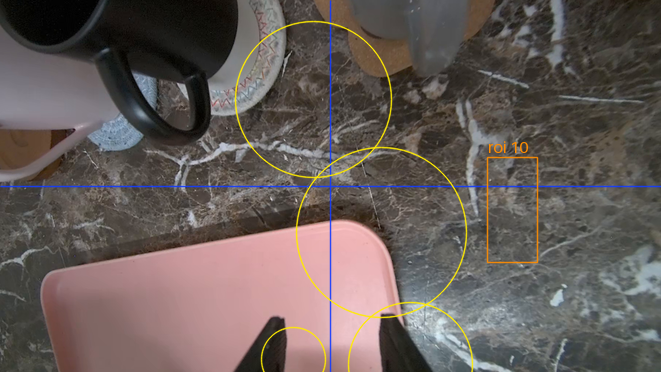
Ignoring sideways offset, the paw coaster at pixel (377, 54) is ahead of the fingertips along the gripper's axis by 5 inches.
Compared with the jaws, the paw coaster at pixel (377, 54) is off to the right.
